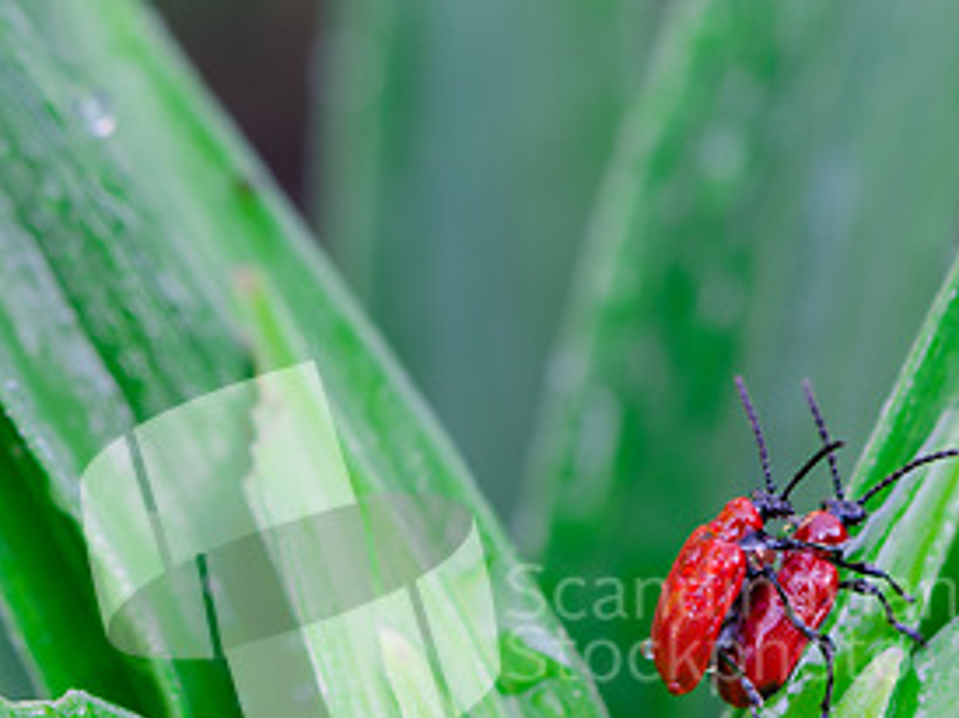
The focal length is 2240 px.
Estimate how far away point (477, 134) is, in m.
0.104
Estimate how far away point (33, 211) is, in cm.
7.5
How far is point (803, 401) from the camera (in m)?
0.094
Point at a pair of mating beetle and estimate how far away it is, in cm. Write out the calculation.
Pixel: (768, 583)
Endpoints: (680, 695), (838, 443)
Size in the image = sqrt((838 - 680)^2 + (695 - 443)^2) = 297 px
True size: about 1.1 cm
Distance = focal length * true size / size in the image = 2240 * 1.1 / 297 = 8.3 cm
